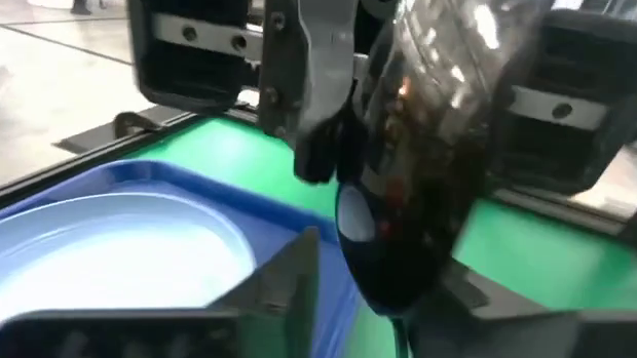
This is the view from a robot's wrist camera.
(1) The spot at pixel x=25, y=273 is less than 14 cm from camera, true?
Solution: No
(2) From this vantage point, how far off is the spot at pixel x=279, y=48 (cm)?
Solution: 11 cm
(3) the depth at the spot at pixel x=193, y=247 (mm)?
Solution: 333 mm
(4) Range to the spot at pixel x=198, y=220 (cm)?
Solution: 35 cm
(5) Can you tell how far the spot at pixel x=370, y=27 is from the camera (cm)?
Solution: 13 cm
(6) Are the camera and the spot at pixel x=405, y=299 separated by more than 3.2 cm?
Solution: Yes
